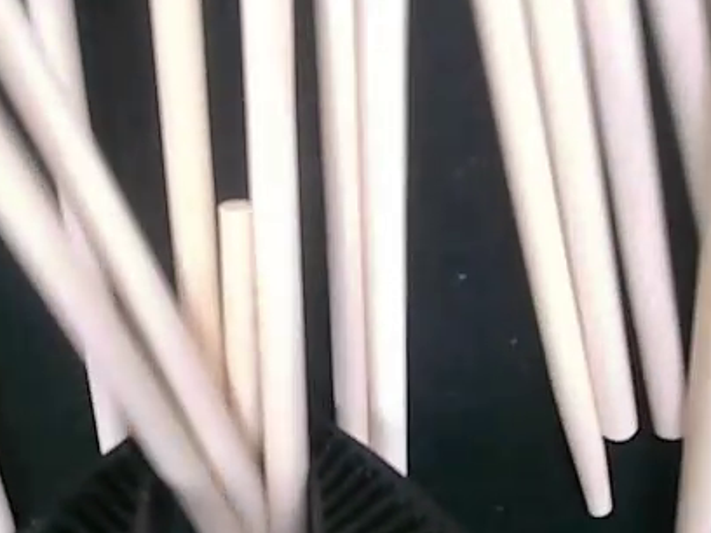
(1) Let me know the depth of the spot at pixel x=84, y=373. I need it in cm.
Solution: Maybe 12.5 cm.
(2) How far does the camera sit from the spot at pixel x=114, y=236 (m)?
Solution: It's roughly 0.113 m from the lens.
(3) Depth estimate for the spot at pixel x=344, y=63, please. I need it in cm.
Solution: About 10.9 cm from the camera.
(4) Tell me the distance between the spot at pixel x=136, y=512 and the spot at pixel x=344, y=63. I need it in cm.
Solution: They're about 6.6 cm apart.
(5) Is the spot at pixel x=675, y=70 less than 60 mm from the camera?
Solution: no
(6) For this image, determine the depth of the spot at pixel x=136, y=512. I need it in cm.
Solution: I'd estimate 10.2 cm.
